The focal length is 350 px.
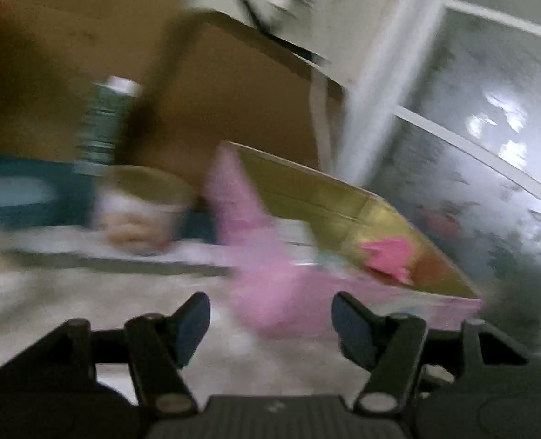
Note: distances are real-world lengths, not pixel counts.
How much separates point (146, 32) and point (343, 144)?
0.447 m

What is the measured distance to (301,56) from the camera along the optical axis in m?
0.570

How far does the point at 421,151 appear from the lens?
24.39 inches

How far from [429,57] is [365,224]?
0.373m

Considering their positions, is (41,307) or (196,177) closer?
(41,307)

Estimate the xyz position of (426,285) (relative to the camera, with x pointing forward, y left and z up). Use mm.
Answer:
(469, -229, -97)

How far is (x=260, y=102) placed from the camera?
0.534 m

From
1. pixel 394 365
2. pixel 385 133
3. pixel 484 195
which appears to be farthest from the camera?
pixel 385 133

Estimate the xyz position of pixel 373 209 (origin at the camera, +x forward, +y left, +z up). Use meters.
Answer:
(0.614, -0.187, 0.019)

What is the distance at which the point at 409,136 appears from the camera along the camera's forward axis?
0.640 meters

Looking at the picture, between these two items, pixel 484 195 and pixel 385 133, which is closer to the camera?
pixel 484 195

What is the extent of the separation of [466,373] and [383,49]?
70.9 centimetres

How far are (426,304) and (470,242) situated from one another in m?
0.294

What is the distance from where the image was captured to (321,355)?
274 mm

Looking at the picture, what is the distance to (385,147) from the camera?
2.236 ft

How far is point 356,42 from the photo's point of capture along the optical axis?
623 millimetres

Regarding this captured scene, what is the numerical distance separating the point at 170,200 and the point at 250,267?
0.092 m

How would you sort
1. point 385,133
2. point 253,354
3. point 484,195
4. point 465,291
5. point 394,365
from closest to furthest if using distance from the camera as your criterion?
1. point 394,365
2. point 253,354
3. point 465,291
4. point 484,195
5. point 385,133

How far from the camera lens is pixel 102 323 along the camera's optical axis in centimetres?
20.6

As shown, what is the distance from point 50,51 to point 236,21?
277 millimetres

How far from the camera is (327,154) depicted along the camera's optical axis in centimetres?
64.4

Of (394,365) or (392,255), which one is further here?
(392,255)

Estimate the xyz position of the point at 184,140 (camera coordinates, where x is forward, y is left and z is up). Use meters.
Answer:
(0.506, 0.130, 0.119)
